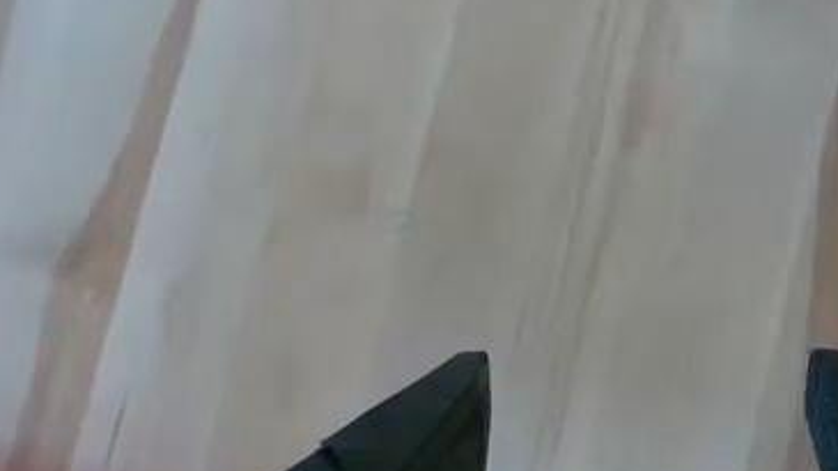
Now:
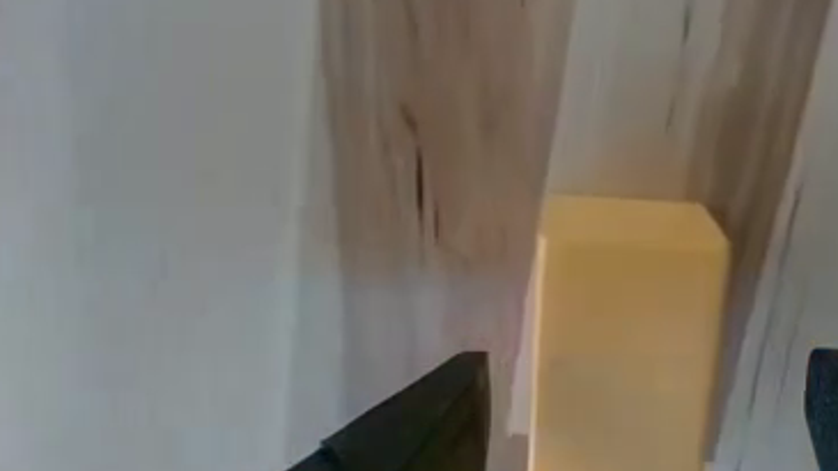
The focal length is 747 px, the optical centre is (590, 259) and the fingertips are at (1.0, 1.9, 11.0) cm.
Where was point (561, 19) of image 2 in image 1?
out of view
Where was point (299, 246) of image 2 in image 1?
[791, 275]
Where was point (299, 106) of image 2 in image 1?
[805, 204]
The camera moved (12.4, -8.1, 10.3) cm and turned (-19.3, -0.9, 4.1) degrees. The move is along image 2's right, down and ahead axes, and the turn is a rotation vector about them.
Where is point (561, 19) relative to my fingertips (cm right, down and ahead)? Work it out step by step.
In image 1: out of view, so can't triangulate
Depth by eye ≈ 12.7 cm
Right of the camera = (x - centre x) * depth / focal length = (561 - 590) * 12.7 / 747 = -0.5 cm
Down from the camera = (y - centre y) * depth / focal length = (19 - 259) * 12.7 / 747 = -4.1 cm
From the fingertips = (right, down, depth) - fingertips = (-0.5, -4.1, 12.7) - (1.0, 1.9, 11.0) = (-1.5, -6.0, 1.7) cm
Would the fingertips close on that exact spot? no
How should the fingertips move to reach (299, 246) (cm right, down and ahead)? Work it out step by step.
In image 1: (791, 275)
Lens distortion: small
Without the rotation = (791, 275) rotated by (19.3, 0.9, -4.1) degrees = (806, -1)
Disparity in x = 806 - 299 = 507 px
Pixels from centre = 806 - 590 = 216 px
Depth = (focal length * move right - pixels from centre * move ahead) / disparity = (747 * 12.4 - 216 * 10.3) / 507 = (9262.8 - 2224.8) / 507 = 7038 / 507 = 13.9 cm
Right of the camera = (x - centre x) * depth / focal length = (299 - 590) * 13.9 / 747 = -5.4 cm
Down from the camera = (y - centre y) * depth / focal length = (246 - 259) * 13.9 / 747 = -0.2 cm
From the fingertips = (right, down, depth) - fingertips = (-5.4, -0.2, 13.9) - (1.0, 1.9, 11.0) = (-6.4, -2.1, 2.9) cm
Would the fingertips close on that exact spot? no
